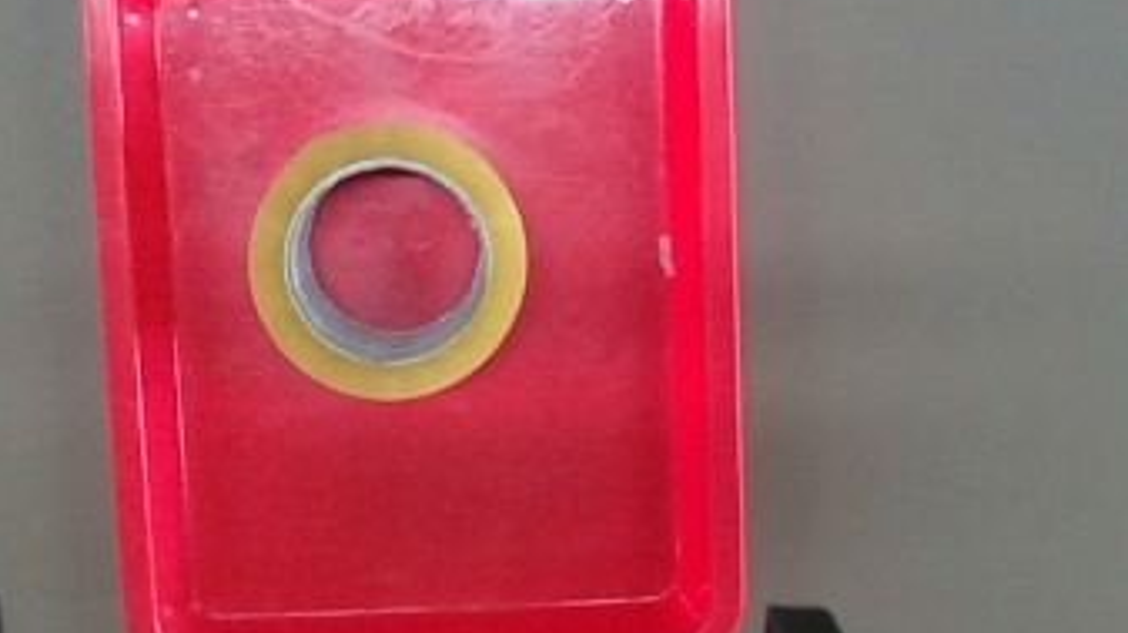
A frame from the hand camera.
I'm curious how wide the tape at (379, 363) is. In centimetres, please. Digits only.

11.2

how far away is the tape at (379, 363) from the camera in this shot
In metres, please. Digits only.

0.524

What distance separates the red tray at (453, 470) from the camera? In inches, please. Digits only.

22.6

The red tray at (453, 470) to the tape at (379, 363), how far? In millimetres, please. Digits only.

81

